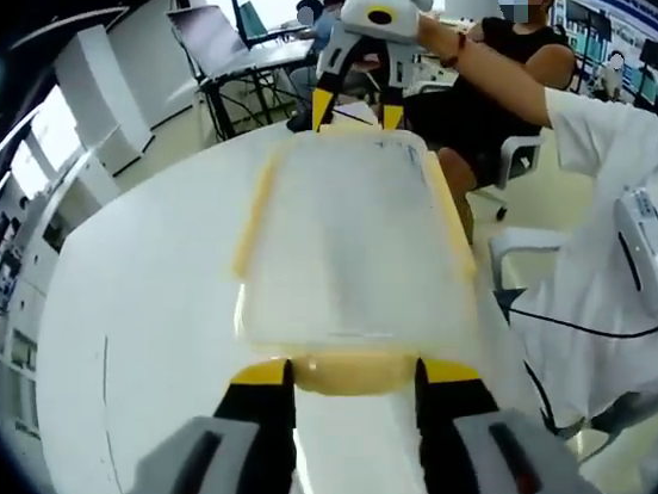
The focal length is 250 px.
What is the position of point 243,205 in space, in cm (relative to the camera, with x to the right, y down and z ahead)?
(-13.4, -6.3, 37.4)

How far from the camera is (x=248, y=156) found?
46.2cm

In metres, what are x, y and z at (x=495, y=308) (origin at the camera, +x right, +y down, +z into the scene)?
(0.168, 0.064, 0.211)

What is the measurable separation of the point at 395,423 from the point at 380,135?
0.265 m

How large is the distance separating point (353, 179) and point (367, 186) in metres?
0.012

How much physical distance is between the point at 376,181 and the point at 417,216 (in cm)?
4.1

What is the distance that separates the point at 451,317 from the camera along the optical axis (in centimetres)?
11.9

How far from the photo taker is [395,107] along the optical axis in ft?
0.726

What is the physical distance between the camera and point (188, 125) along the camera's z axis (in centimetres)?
289.0

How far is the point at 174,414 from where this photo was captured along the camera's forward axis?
0.205 metres

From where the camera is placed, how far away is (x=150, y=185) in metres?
0.525

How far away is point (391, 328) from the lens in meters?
0.121

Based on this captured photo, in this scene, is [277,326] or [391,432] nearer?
[277,326]

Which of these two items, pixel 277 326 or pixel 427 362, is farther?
pixel 277 326

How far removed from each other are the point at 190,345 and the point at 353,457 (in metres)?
0.219

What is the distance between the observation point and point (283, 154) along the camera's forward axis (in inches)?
7.70

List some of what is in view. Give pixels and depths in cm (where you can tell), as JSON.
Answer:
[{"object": "long white table", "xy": [142, 316], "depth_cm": 29.3}, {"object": "office chair", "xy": [516, 155]}, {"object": "laptop", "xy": [213, 36]}]

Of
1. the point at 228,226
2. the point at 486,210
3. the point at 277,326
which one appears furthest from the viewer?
the point at 486,210
